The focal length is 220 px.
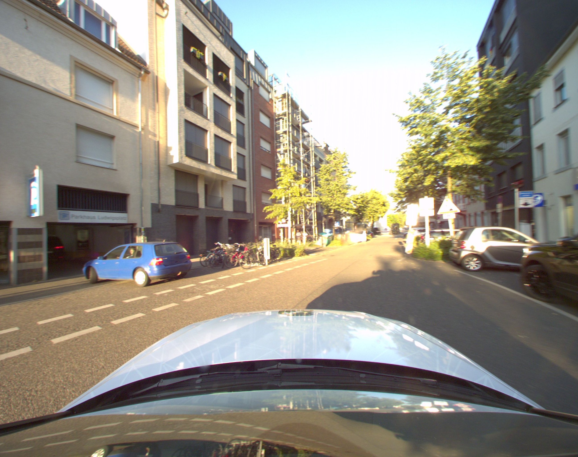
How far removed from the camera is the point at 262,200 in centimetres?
2193

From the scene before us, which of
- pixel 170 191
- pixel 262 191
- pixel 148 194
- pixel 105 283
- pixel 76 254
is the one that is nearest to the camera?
pixel 105 283

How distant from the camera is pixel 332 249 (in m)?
18.9

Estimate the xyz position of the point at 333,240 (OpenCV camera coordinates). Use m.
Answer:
(4.48, 1.42, 24.14)

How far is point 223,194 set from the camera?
17.0 metres

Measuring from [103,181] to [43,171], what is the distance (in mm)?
2513

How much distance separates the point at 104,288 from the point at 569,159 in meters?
21.4

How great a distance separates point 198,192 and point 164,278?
903 cm

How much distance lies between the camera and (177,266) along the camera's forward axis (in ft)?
24.5

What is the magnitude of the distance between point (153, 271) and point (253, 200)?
14.0 meters

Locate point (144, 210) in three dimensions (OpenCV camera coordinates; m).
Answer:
(-8.04, -0.89, 11.71)

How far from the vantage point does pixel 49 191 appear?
8551mm

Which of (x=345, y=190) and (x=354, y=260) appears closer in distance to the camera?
(x=354, y=260)

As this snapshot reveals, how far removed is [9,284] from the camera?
26.0 feet

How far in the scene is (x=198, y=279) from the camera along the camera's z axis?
800cm

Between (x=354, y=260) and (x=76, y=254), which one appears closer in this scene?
(x=354, y=260)

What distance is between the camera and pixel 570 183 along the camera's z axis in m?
11.0

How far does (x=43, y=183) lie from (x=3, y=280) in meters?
4.05

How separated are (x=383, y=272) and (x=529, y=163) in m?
15.1

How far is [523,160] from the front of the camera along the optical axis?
48.4 ft

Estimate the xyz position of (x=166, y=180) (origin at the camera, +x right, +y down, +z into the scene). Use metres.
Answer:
(-7.53, -2.76, 12.84)

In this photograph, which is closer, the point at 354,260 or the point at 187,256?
the point at 187,256

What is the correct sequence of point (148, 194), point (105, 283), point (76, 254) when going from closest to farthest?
point (105, 283)
point (148, 194)
point (76, 254)
